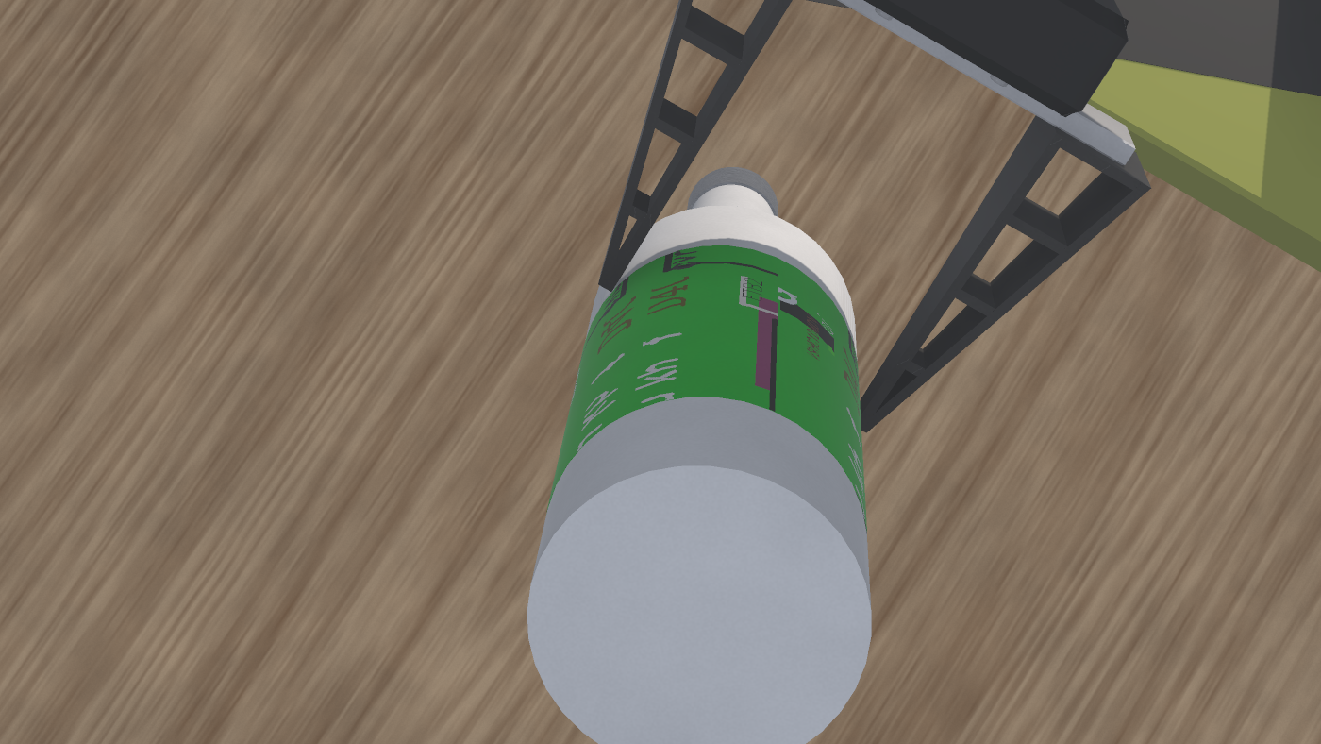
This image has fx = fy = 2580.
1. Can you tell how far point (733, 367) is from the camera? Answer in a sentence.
It's roughly 2.0 feet from the lens.
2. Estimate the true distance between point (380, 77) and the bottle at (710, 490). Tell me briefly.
approx 3.7 feet
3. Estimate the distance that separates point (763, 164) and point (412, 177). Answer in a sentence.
My estimate is 0.7 feet.
